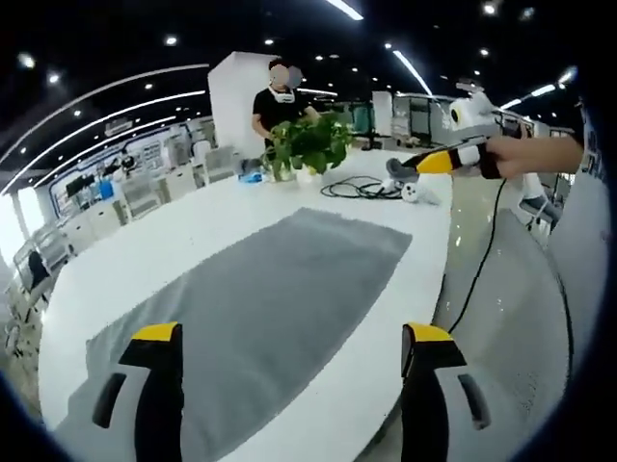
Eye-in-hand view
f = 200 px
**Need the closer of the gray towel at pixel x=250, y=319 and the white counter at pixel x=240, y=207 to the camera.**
the gray towel

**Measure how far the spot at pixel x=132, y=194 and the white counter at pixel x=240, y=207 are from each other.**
about 232 centimetres

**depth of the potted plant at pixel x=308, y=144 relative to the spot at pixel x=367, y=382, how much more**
about 52 centimetres

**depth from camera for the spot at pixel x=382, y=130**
about 533 centimetres

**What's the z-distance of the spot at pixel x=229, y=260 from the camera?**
about 43 centimetres

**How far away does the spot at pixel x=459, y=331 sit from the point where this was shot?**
about 20 centimetres

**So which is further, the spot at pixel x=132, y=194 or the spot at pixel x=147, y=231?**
the spot at pixel x=132, y=194

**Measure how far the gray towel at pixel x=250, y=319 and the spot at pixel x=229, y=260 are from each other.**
about 18 centimetres

